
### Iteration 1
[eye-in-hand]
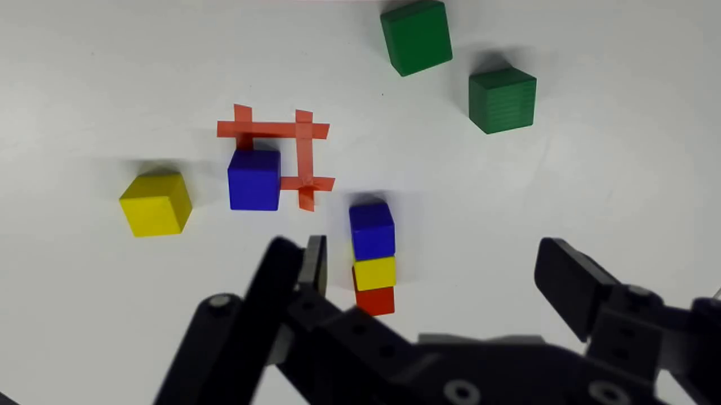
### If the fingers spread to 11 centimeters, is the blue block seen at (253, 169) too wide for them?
no


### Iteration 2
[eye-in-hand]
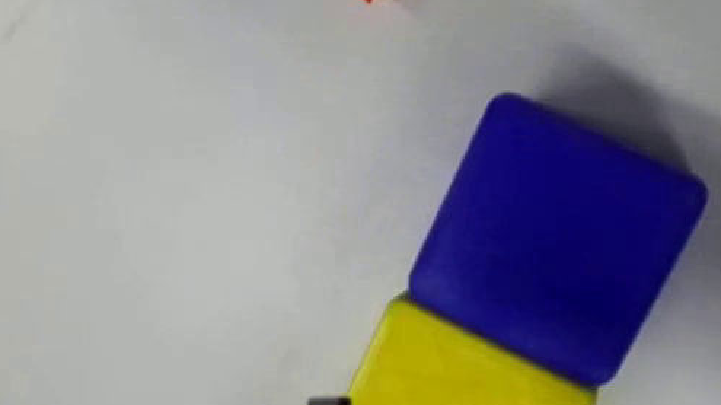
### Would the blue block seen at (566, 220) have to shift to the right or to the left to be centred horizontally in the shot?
left


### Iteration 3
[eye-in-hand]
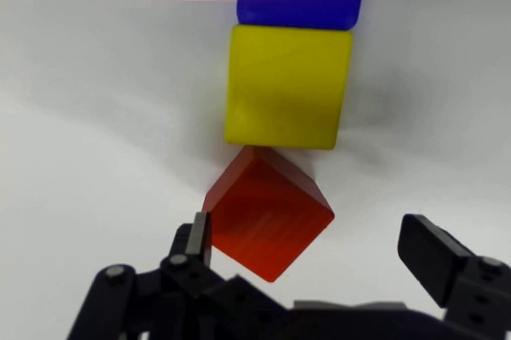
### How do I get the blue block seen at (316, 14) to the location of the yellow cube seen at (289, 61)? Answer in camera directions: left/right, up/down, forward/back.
1.0 centimeters left, then 1.7 centimeters down, then 0.5 centimeters forward

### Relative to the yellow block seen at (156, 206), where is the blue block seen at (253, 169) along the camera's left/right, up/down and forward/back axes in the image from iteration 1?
10.3 centimeters right, then 3.7 centimeters up, then 0.9 centimeters back

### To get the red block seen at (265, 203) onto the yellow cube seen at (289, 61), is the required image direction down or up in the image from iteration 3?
up

